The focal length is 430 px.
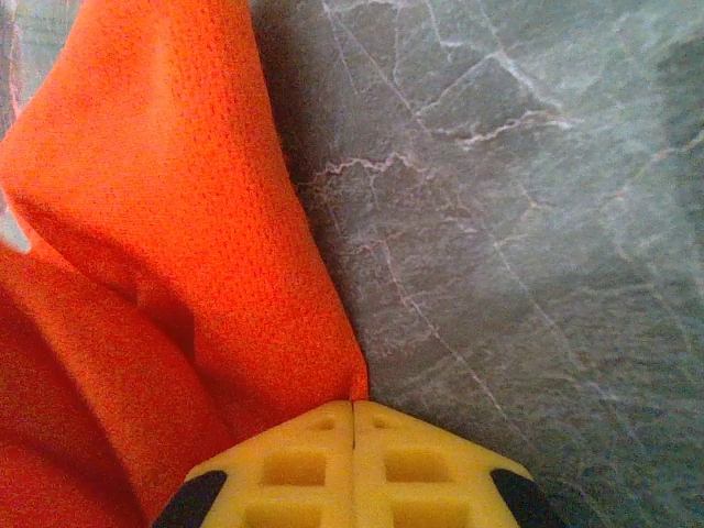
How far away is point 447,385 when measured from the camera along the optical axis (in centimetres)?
7.7

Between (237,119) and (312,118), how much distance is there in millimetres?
17

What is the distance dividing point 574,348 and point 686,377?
0.013m

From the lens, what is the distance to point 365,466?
0.064 meters

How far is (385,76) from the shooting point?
0.229 feet

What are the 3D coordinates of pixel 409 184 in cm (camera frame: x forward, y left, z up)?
(7.2, -0.9, 1.3)

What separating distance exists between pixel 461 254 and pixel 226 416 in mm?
66

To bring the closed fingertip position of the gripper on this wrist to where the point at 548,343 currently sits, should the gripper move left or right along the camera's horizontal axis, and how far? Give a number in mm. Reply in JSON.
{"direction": "right", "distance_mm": 28}

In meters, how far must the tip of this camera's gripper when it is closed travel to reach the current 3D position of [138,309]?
0.057

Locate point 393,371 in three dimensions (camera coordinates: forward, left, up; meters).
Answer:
(0.084, -0.007, -0.022)

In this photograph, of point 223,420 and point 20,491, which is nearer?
point 20,491

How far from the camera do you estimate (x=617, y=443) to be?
0.059 metres

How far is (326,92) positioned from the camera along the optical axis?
0.258 feet

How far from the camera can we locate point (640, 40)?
0.156 feet

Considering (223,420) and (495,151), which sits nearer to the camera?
(495,151)

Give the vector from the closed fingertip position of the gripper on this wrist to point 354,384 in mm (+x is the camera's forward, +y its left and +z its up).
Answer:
(-7, 1, 10)

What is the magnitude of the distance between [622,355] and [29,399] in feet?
0.320

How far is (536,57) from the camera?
55 mm

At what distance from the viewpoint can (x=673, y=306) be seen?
0.051m

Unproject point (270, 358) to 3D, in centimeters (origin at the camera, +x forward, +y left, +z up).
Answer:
(8.3, 1.7, -1.9)

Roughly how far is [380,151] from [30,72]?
0.191 meters

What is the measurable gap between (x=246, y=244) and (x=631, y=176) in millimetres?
58

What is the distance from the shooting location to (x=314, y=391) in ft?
0.279

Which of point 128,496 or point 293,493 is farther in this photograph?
point 128,496
